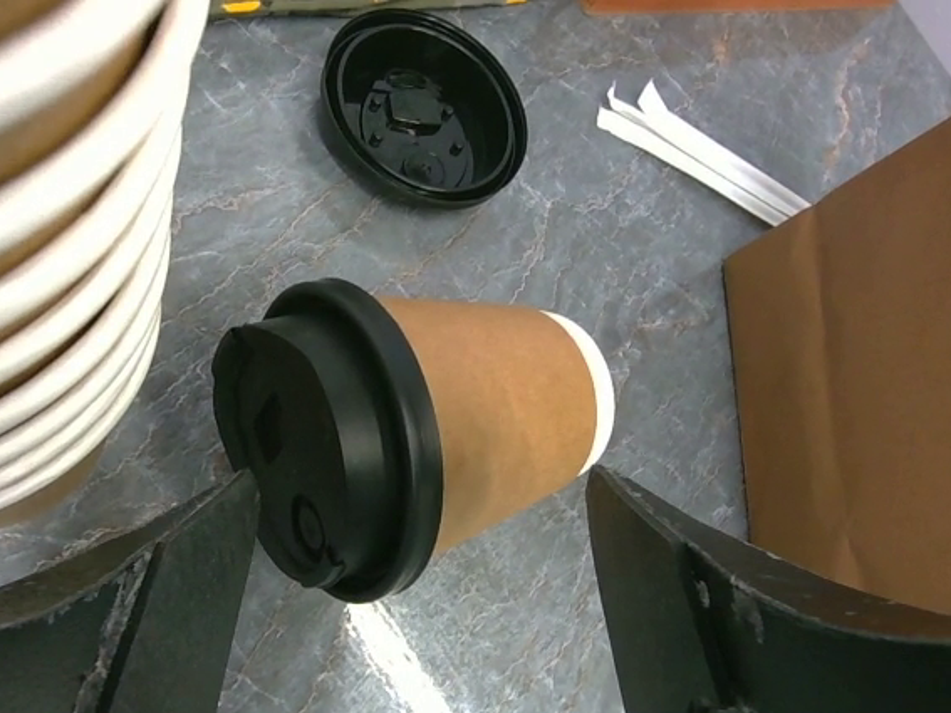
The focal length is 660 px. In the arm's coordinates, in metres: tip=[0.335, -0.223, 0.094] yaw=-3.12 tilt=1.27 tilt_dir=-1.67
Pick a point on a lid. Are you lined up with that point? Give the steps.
Lid: at (421, 116)
Where the gripper would land, going straight down: (421, 487)
Gap right in the image ≈ 0.025 m
Gap up in the image ≈ 0.183 m
Image right, in the arm's axes = (cos(yaw), sin(yaw)) = (cos(-3.12), sin(-3.12)) = (-1.000, -0.022)
Image up, in the arm's axes = (-sin(yaw), cos(yaw)) = (0.022, -1.000)
Move = gap right * image right + gap up * image up = 0.025 * (-1.000, -0.022) + 0.183 * (0.022, -1.000) = (-0.021, -0.184) m
Goal = tip + move = (0.335, -0.223) + (-0.021, -0.184) = (0.314, -0.407) m
Length of the move = sqrt((-0.021)^2 + (-0.184)^2) = 0.185 m
Lined up (within 0.02 m)? 0.185 >= 0.02, so no
